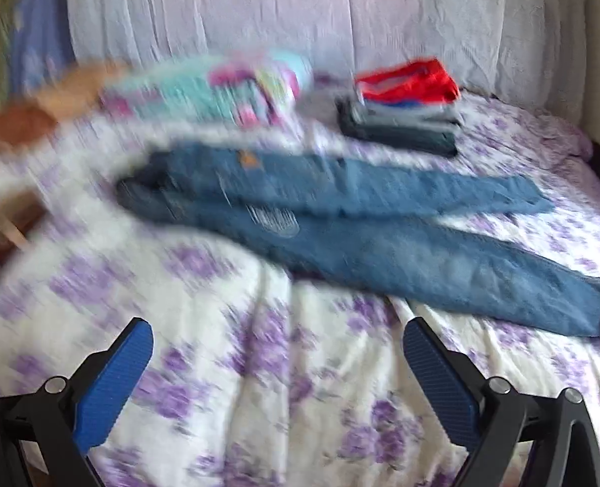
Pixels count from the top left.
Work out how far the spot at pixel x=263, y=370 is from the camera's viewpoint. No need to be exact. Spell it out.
one hundred eighty-seven millimetres

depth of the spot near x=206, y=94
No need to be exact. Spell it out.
five hundred thirty-five millimetres

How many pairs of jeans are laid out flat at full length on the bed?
There is one pair of jeans laid out at full length.

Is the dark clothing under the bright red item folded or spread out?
The dark clothing under the red item is folded and stacked in a pile.

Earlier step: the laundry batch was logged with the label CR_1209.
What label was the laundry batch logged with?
The laundry batch was logged with the label CR_1209.

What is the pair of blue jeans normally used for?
Jeans are normally worn as clothing on the legs and lower body.

